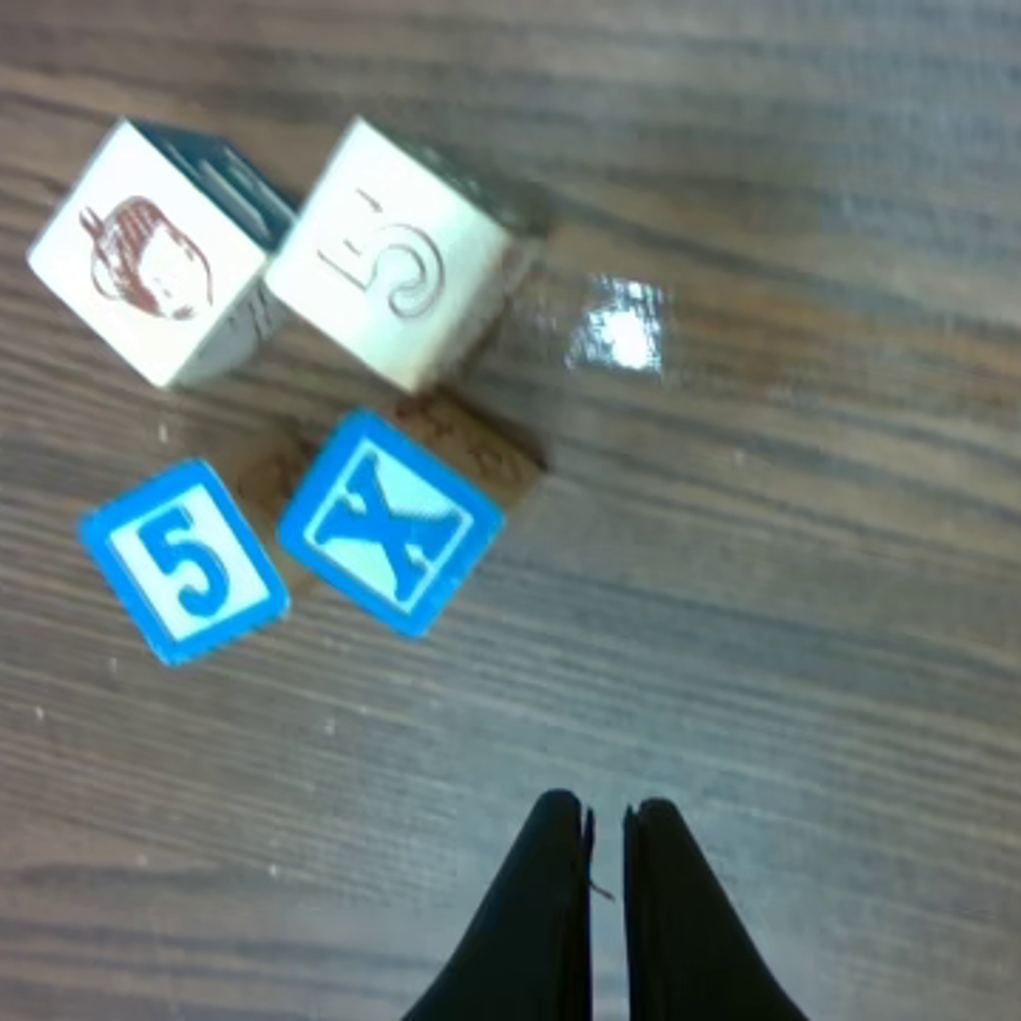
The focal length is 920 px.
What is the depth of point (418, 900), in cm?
21.1
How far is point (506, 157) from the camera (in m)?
0.165
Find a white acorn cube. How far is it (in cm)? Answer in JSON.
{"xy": [163, 236], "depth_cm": 14.5}
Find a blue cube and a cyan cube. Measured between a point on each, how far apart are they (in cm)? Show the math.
Blue cube: pixel (389, 526), depth ~ 15.4 cm
Cyan cube: pixel (168, 540), depth ~ 16.0 cm
Difference across the image ~ 4.0 cm
Depth difference = 16.0 - 15.4 = 0.6 cm
Total distance = sqrt(difference across the image**2 + depth difference**2) = sqrt(4.0**2 + 0.6**2) = 4.0 cm
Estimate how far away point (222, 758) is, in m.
0.207
